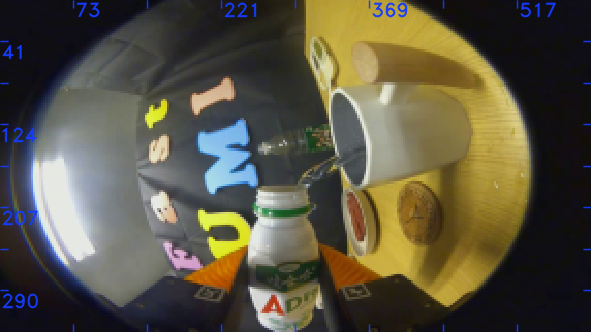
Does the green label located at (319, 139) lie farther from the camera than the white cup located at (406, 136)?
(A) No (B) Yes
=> (B) Yes
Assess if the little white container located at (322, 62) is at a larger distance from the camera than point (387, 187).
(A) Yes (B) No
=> (A) Yes
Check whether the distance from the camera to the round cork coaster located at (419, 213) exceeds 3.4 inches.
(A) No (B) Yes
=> (B) Yes
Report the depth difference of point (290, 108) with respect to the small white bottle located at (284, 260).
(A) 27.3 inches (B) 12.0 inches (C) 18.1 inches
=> (A) 27.3 inches
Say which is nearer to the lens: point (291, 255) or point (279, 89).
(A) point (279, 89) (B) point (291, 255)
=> (B) point (291, 255)
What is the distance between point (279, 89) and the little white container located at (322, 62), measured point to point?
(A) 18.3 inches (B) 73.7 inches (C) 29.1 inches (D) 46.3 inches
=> (A) 18.3 inches
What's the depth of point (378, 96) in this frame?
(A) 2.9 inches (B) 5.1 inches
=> (A) 2.9 inches
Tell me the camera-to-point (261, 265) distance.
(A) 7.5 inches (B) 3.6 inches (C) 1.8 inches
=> (B) 3.6 inches
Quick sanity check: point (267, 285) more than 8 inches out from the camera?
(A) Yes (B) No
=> (B) No
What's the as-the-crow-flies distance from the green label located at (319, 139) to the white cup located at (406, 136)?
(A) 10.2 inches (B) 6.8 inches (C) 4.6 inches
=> (A) 10.2 inches
